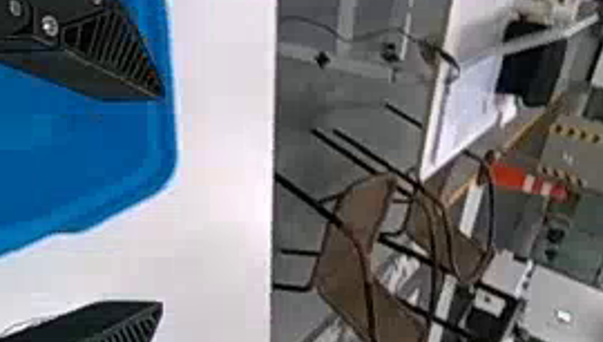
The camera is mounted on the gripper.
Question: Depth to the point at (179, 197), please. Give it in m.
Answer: 0.45 meters

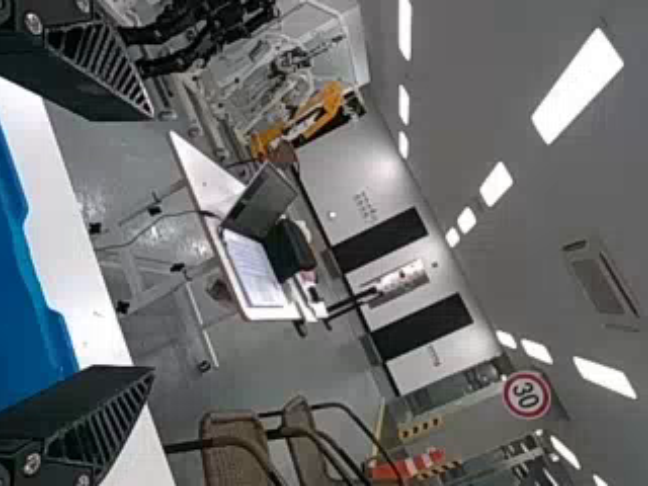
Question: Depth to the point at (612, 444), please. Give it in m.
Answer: 5.62 meters

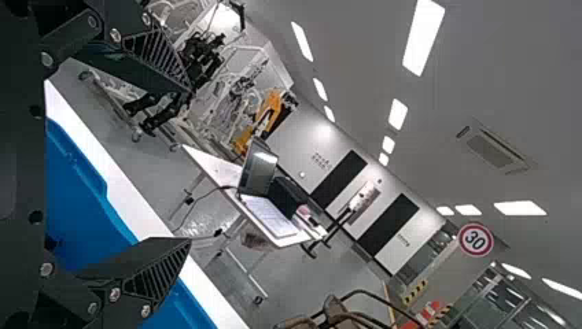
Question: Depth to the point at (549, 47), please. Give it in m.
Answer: 2.13 meters

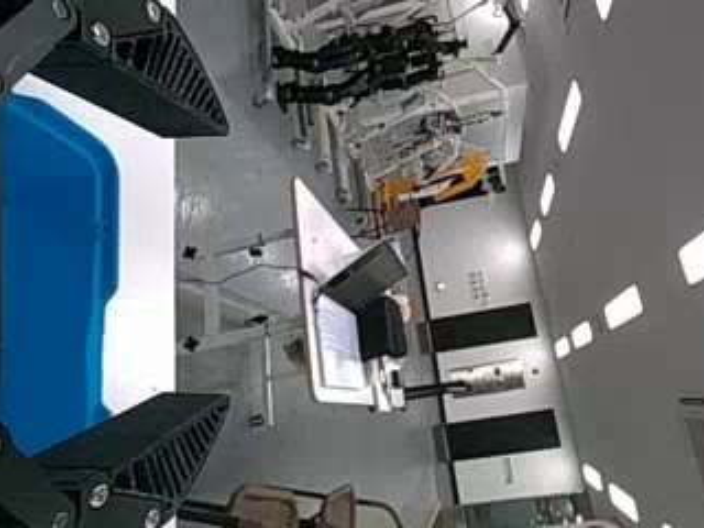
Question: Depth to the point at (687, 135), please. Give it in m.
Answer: 3.03 meters

